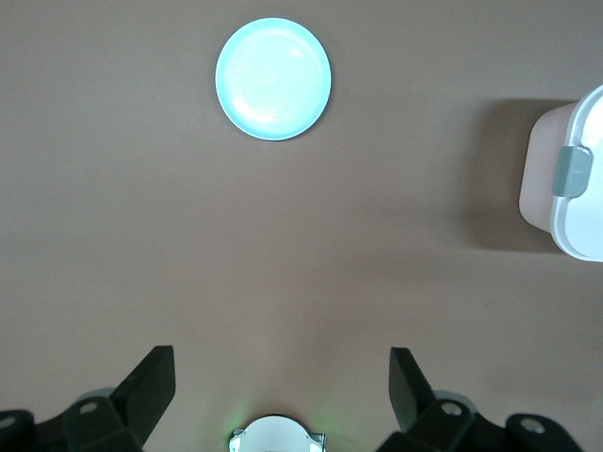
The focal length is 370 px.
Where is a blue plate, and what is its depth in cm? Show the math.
Position in the image: (273, 70)
Endpoints: (216, 79), (331, 79)
Size in the image = 331 - 216 = 115 px
True size: about 18.5 cm
Distance = focal length * true size / size in the image = 370 * 18.5 / 115 = 59.5 cm
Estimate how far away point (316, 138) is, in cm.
61.7
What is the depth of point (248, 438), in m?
0.715
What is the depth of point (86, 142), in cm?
62.7
